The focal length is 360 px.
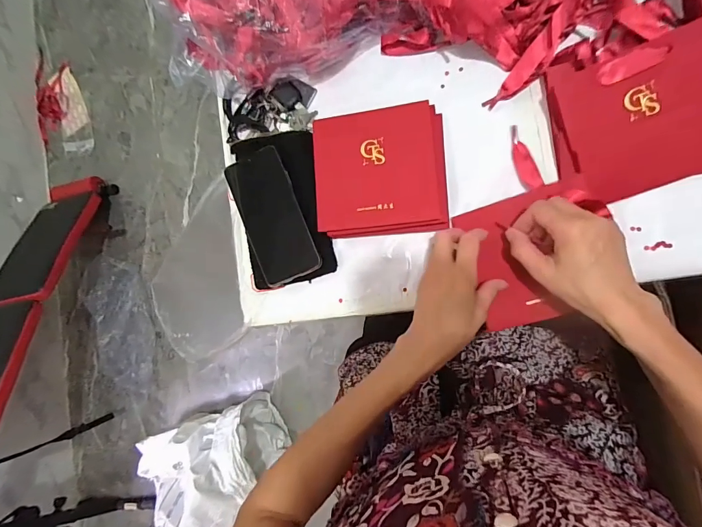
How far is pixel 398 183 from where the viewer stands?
41.5cm

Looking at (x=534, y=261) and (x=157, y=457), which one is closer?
(x=534, y=261)

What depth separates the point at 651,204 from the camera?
0.390 meters

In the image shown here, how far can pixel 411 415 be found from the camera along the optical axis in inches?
16.88

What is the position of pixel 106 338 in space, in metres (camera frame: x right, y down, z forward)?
(-0.980, 0.300, 1.450)

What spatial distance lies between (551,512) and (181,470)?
1.349 meters

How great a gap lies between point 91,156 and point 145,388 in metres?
0.990

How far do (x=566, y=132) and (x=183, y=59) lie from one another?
1.592 ft

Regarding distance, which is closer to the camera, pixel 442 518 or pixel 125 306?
pixel 442 518

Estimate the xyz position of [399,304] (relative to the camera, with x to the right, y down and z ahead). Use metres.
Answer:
(0.061, 0.050, 0.448)

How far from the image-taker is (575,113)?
14.77 inches

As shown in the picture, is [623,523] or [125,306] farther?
[125,306]

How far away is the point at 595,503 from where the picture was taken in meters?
0.211

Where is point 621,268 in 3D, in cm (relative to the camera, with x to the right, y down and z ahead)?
(23.8, 0.4, 31.9)

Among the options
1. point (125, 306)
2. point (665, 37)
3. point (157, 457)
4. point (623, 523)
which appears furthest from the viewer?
point (125, 306)

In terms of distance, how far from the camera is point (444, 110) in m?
0.438

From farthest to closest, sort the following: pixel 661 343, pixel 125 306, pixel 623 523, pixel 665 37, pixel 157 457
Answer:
pixel 125 306
pixel 157 457
pixel 665 37
pixel 661 343
pixel 623 523

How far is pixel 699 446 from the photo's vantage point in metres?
0.301

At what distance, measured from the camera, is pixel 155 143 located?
148.4 cm

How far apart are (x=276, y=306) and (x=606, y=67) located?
450 millimetres

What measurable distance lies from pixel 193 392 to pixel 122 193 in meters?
0.872

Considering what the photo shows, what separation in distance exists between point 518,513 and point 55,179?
1.987 m

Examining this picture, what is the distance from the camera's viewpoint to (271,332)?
1378 mm
